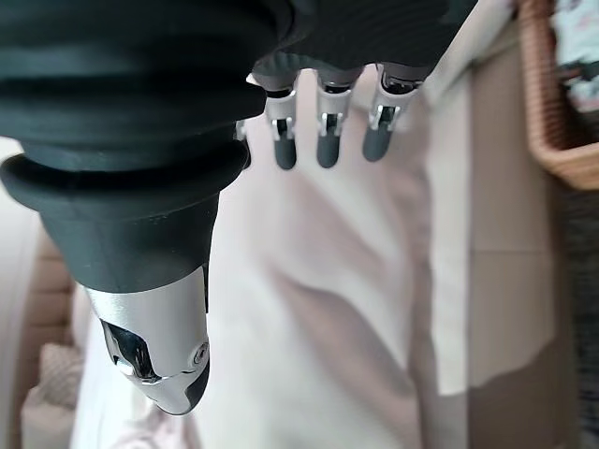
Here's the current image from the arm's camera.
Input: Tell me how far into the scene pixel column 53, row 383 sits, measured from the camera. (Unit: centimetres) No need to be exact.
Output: In this image, the depth of pixel column 53, row 383 is roughly 154 cm.
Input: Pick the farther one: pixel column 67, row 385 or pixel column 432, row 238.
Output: When pixel column 67, row 385 and pixel column 432, row 238 are compared by camera distance, the farther is pixel column 67, row 385.
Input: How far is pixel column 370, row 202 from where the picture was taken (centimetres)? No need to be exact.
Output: From the lens, pixel column 370, row 202 is about 30 cm away.
